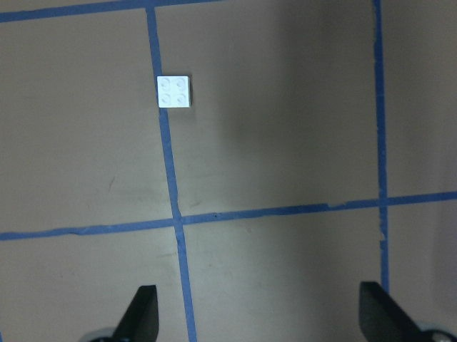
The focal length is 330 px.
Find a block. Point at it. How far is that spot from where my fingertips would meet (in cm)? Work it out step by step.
Where the fingertips would meet: pixel (256, 290), depth: about 16.0 cm
Block: pixel (173, 88), depth: about 34.5 cm
Ahead = object depth - fingertip depth = 34.5 - 16.0 = 18.5 cm
Right of the fingertips: about -7.1 cm
Down from the fingertips: about -14.5 cm
Distance = sqrt(ahead^2 + right^2 + down^2) = sqrt(18.5^2 + (-7.1)^2 + (-14.5)^2) = 24.6 cm
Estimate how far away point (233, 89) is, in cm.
36.4
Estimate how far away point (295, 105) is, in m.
0.367
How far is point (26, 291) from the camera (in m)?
0.400
